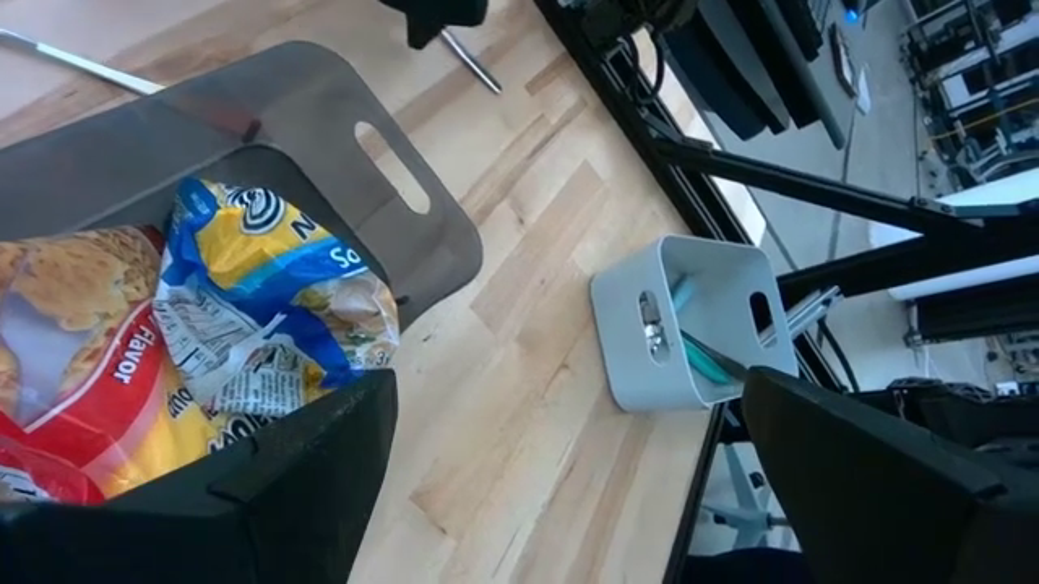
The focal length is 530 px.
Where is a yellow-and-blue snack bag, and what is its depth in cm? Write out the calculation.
Location: (276, 309)
Opposite edges: (158, 289), (396, 320)
Span in the image = sqrt((396 - 158)^2 + (320 - 289)^2) = 240 px
Actual span: about 8.3 cm
Depth = focal length * actual span / span in the image = 530 * 8.3 / 240 = 18.3 cm
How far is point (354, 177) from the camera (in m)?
0.300
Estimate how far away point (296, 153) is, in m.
0.300
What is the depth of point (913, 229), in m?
0.496
